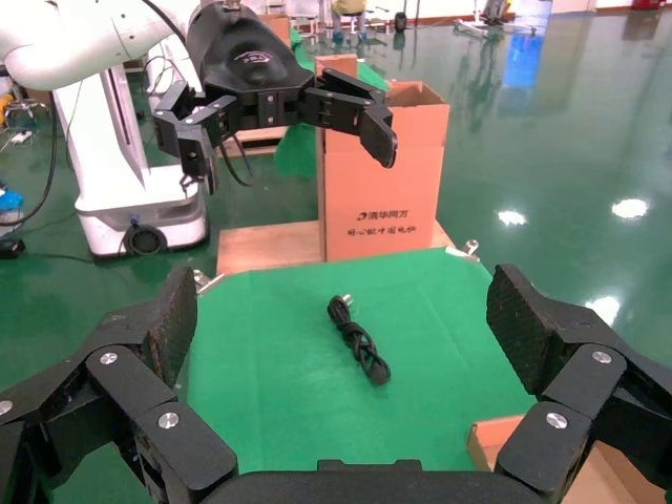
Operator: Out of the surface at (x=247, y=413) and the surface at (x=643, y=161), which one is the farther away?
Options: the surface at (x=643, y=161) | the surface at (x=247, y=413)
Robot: the surface at (x=643, y=161)
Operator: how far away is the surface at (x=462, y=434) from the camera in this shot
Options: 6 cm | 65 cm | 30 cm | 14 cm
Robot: 65 cm
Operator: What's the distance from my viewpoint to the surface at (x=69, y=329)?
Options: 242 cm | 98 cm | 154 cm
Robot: 154 cm
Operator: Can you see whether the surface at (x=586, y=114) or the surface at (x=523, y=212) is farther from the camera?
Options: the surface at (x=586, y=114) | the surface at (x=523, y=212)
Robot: the surface at (x=586, y=114)
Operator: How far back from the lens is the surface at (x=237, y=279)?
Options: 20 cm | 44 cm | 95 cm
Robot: 95 cm
